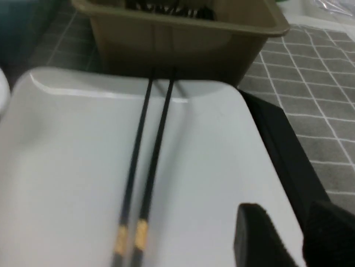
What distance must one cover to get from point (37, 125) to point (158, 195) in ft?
0.452

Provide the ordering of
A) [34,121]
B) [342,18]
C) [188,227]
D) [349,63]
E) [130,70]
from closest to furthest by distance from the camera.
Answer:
1. [188,227]
2. [34,121]
3. [130,70]
4. [349,63]
5. [342,18]

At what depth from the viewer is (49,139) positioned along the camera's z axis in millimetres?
301

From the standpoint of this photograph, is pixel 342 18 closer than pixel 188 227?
No

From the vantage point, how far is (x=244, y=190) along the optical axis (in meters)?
0.283

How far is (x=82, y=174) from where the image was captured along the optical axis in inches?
10.89

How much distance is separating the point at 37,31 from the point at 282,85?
0.317m

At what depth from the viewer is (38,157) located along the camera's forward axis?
28.5 cm

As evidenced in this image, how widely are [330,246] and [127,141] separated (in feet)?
0.782

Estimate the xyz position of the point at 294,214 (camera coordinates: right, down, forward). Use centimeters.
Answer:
(8.9, 6.1, 26.0)

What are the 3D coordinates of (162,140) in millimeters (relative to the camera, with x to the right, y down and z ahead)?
(-14, 7, 318)

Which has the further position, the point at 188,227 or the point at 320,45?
the point at 320,45

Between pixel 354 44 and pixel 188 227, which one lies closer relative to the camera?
pixel 188 227

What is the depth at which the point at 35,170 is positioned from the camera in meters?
0.273

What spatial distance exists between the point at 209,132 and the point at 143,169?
0.275 feet

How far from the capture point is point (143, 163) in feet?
0.965

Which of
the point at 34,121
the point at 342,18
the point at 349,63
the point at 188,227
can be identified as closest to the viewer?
the point at 188,227

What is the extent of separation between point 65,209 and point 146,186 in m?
0.065

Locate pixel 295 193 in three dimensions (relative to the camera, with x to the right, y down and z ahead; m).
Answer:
(0.094, 0.048, 0.271)

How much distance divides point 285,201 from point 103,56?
239 mm

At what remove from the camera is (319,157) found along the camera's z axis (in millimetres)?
347

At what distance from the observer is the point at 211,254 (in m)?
0.235

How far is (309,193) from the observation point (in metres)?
0.272
